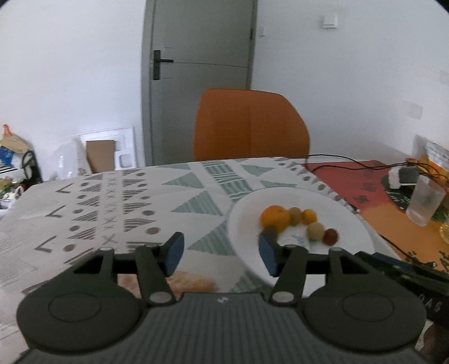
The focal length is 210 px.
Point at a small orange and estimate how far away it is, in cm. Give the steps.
Location: (275, 215)
Edges: (261, 213), (289, 223)
Size in pixels = √((289 - 261)² + (223 - 213)²) = 30 px
True size ≈ 4.3 cm
Depth = focal length · true size / size in pixels = 210 · 4.3 / 30 = 30.1 cm
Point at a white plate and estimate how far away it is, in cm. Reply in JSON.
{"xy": [244, 228], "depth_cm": 27.1}
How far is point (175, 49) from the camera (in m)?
1.294
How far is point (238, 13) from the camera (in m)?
1.269
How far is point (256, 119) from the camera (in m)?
0.785
